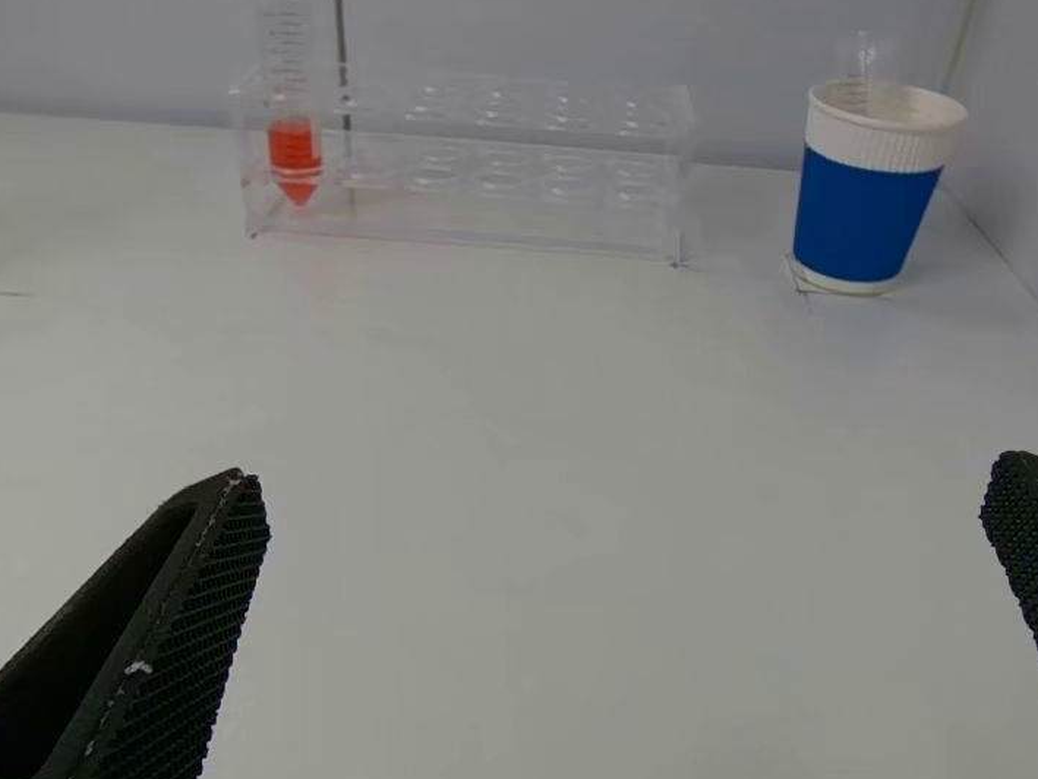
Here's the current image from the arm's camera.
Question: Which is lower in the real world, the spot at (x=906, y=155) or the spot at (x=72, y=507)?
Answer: The spot at (x=72, y=507).

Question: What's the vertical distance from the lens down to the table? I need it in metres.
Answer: 0.211 m.

